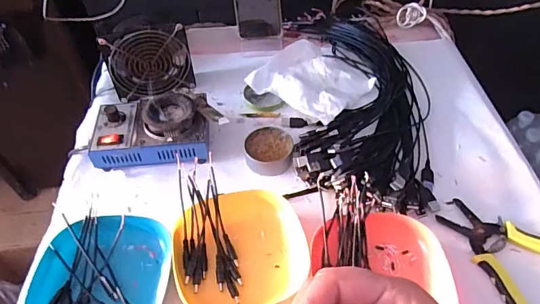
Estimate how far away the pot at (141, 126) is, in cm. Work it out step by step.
Edges: (91, 138), (208, 127)
True span: about 15.8 cm
Span in the image = sqrt((208 - 91)^2 + (138 - 127)^2) = 118 px
Focal length: about 410 px
Depth = focal length * true span / span in the image = 410 * 15.8 / 118 = 54.9 cm
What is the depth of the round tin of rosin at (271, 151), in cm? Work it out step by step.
Edges: (243, 147), (293, 147)
True span: about 6.6 cm
Span in the image = 293 - 243 = 50 px
Depth = focal length * true span / span in the image = 410 * 6.6 / 50 = 54.1 cm
